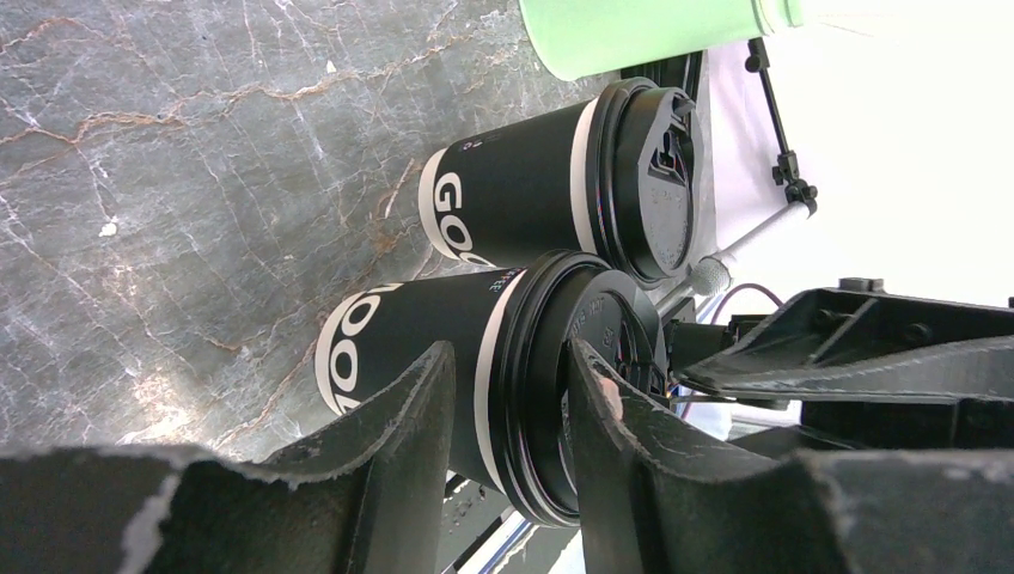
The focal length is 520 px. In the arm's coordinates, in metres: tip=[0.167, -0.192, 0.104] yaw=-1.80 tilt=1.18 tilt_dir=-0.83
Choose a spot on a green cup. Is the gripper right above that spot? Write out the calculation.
Green cup: at (597, 36)
Where the gripper would land: (508, 353)
Error right in the image ≈ 0.176 m
Error up in the image ≈ 0.175 m
Image right, in the arm's axes = (cos(yaw), sin(yaw)) = (cos(-1.80), sin(-1.80)) = (-0.227, -0.974)
Image up, in the arm's axes = (-sin(yaw), cos(yaw)) = (0.974, -0.227)
Move = error right × image right + error up × image up = 0.176 × (-0.227, -0.974) + 0.175 × (0.974, -0.227) = (0.130, -0.211) m
Goal = tip + move = (0.167, -0.192) + (0.130, -0.211) = (0.297, -0.403) m
Length of the move = √(0.130² + (-0.211)²) = 0.248 m
Lined up (within 0.02 m)? 0.248 ≥ 0.02, so no
